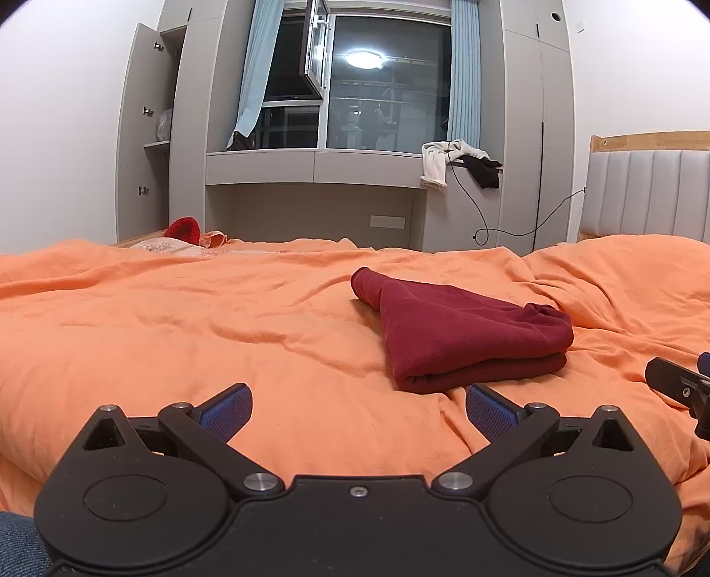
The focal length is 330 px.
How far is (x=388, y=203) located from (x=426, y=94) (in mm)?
1127

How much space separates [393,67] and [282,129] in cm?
111.6

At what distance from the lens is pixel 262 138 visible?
244.4cm

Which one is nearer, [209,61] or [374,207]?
[209,61]

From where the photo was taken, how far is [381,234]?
8.184 ft

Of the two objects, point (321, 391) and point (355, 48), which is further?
point (355, 48)

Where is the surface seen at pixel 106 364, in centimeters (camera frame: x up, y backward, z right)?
(-5.2, -23.4, -23.0)

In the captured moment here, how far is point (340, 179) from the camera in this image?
1877 millimetres

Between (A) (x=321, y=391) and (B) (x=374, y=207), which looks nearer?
(A) (x=321, y=391)

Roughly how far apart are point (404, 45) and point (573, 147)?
1.686 meters

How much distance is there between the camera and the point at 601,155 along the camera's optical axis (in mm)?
1220

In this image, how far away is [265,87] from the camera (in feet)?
6.508

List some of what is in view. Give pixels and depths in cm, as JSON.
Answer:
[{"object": "folded garment", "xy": [462, 333], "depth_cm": 28.6}, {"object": "orange bed", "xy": [177, 320], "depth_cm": 36.9}]

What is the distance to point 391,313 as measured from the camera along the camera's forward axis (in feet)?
1.168

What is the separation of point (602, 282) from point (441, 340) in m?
0.484

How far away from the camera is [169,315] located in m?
0.378

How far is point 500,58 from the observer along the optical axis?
162.0 centimetres

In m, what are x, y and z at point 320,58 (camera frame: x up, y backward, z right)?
(1.934, -2.065, -0.316)
